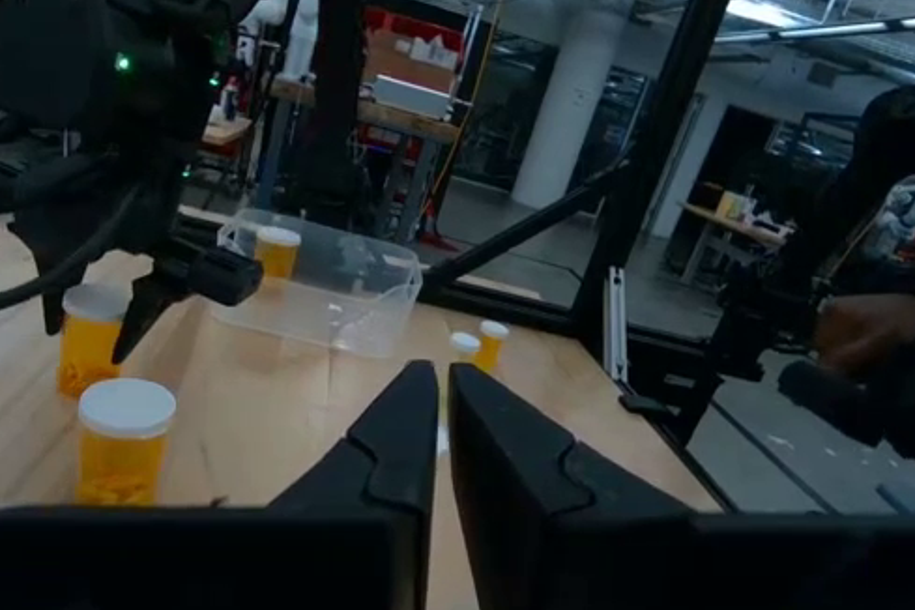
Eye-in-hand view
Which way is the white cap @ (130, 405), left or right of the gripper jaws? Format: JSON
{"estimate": "left"}
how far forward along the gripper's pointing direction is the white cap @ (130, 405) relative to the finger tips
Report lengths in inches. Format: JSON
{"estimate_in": 6.3}
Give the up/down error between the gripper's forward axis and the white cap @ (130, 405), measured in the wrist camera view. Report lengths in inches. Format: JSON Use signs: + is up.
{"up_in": -3.8}
